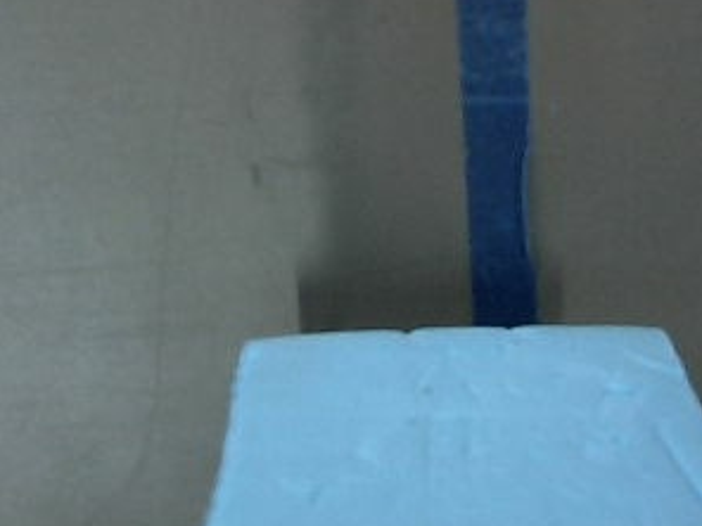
Of the two, the point at column 544, row 81 and the point at column 167, row 439, the farther is the point at column 167, row 439.
The distance from the camera to the point at column 364, row 223 is 0.166 m.
The point at column 551, row 299 is at a depth of 0.170 m.
The photo places the point at column 658, row 389 at a depth of 0.138 m.
The point at column 442, row 69 and the point at column 551, row 299 are 0.040 m apart.
The distance between the camera and the point at column 84, row 235 comes out to 0.168 m.
